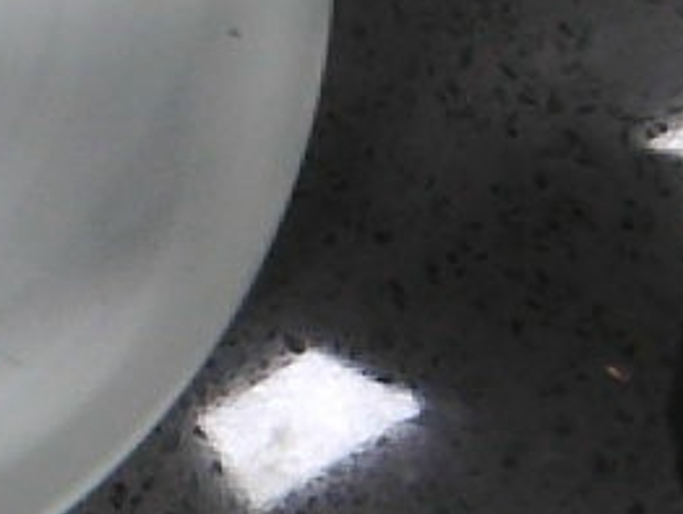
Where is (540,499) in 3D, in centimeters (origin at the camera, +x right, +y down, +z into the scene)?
(2.7, 3.2, 18.2)

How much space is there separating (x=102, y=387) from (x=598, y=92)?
78 mm

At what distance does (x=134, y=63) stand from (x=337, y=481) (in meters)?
0.06

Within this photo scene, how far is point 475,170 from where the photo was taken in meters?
0.18

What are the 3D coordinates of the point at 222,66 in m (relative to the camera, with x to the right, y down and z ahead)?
(-0.017, -0.026, 0.176)

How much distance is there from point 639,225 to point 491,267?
0.02 meters

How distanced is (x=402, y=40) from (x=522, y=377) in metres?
0.05

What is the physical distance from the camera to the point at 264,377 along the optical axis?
18.3 cm

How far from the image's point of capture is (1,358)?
7.28 inches

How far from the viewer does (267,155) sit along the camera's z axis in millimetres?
177

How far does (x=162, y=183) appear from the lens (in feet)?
0.59

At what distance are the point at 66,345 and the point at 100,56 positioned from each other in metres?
0.04

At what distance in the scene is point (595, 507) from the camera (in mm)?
182

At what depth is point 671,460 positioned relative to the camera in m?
0.18

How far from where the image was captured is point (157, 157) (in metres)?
0.18

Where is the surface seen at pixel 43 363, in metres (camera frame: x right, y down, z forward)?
(-0.042, 0.015, 0.184)

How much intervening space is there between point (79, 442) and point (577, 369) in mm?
68

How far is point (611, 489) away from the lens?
0.594ft
